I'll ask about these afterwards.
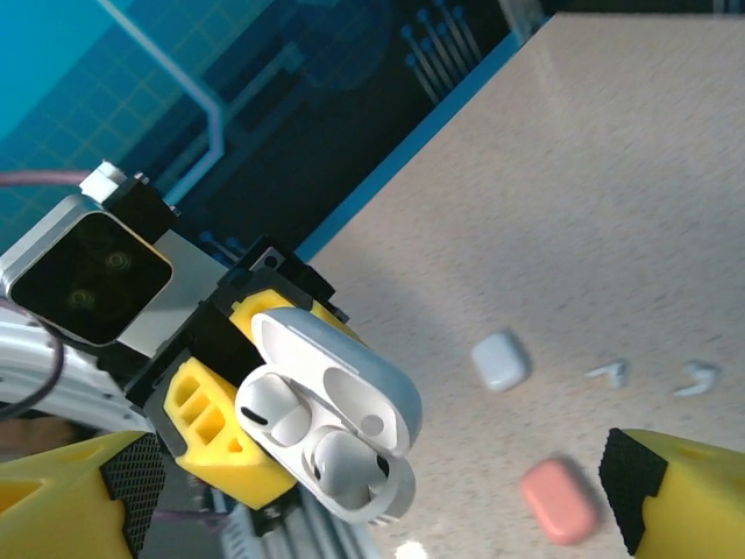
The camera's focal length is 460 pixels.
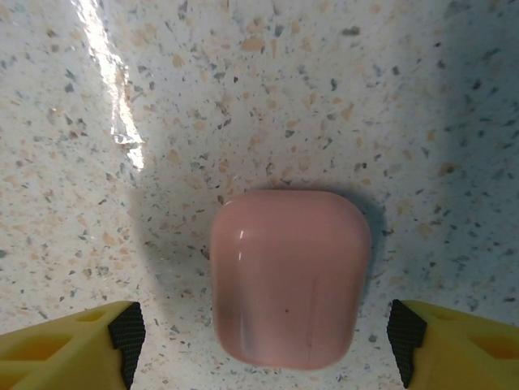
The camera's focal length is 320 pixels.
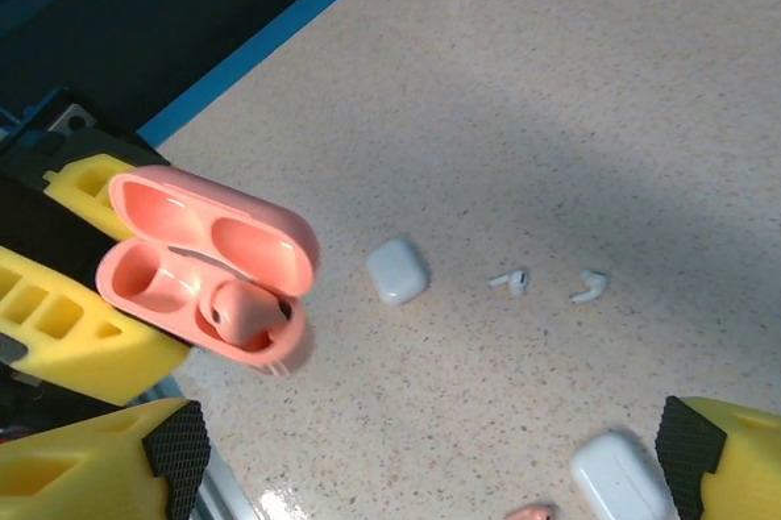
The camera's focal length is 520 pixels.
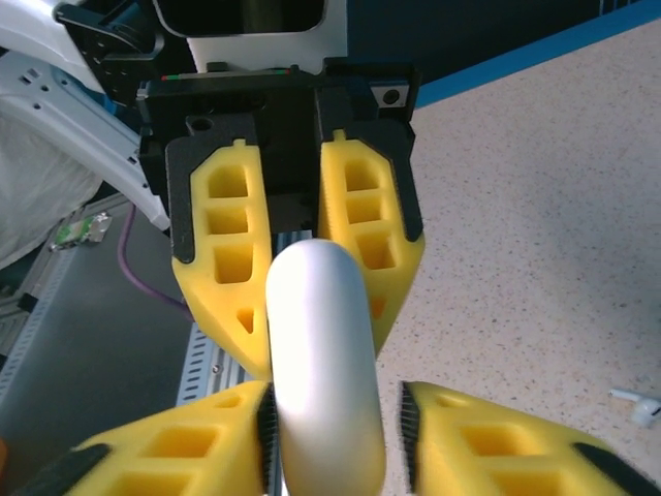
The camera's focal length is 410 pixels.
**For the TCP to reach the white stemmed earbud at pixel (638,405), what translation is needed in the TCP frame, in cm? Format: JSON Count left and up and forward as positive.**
{"left_cm": -22, "up_cm": -16, "forward_cm": 14}

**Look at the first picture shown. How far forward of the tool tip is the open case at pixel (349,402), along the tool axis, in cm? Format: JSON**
{"value_cm": 2}

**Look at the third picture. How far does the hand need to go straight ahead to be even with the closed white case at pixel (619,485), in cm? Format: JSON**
{"value_cm": 15}

